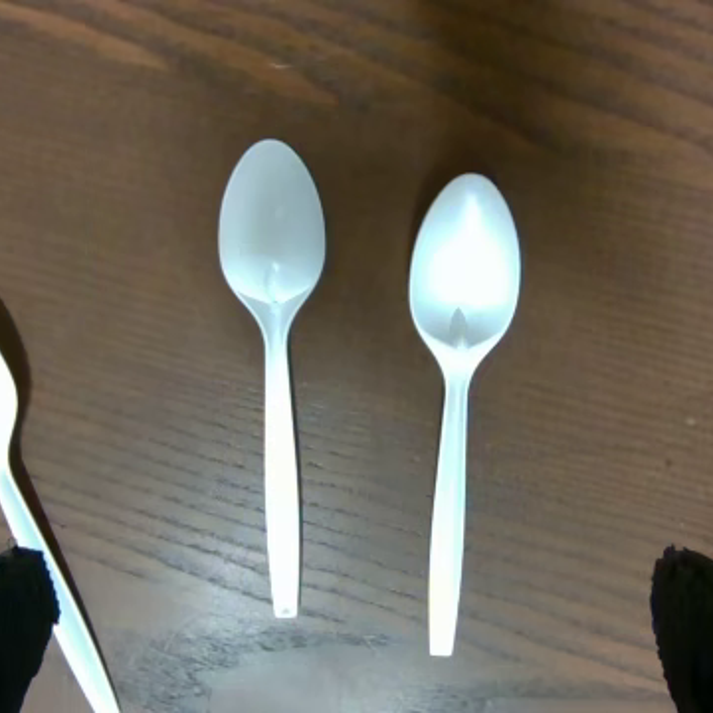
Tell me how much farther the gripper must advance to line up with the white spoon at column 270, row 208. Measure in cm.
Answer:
15.2
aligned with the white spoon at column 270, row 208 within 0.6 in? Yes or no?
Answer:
No
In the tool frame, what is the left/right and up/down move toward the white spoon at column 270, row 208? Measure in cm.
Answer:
left 2.5, up 2.0
